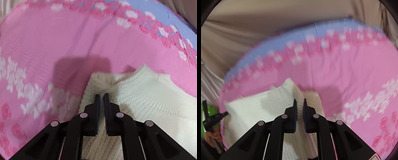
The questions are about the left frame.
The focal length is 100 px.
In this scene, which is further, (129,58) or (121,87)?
(129,58)

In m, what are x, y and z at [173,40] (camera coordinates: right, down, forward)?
(0.218, -0.110, 0.198)

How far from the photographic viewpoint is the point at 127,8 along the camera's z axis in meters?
0.210

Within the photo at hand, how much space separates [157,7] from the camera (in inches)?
9.62

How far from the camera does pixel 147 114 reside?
13.7cm

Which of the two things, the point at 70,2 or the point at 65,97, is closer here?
the point at 65,97

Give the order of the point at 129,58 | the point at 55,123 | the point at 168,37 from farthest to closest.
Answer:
1. the point at 168,37
2. the point at 129,58
3. the point at 55,123

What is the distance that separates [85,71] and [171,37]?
0.266 m

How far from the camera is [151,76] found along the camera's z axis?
0.144 m

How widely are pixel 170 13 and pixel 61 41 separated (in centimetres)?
46.4

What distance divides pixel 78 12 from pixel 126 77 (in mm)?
190

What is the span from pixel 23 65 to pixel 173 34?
409 mm

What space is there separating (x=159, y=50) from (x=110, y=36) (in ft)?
0.383

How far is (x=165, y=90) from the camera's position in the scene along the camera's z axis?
15.7 cm

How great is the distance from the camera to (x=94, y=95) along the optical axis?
12.7cm

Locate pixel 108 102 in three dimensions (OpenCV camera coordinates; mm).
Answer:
(10, 25, 102)

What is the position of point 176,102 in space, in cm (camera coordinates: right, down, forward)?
(16.6, 5.3, 15.2)

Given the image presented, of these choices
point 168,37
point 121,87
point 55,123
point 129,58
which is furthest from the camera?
point 168,37

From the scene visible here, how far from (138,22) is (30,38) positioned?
0.264 metres

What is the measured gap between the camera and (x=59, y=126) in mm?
70

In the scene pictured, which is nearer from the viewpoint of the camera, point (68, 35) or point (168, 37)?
point (68, 35)

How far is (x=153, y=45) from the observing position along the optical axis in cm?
18.0

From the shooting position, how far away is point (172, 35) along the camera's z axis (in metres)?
0.204
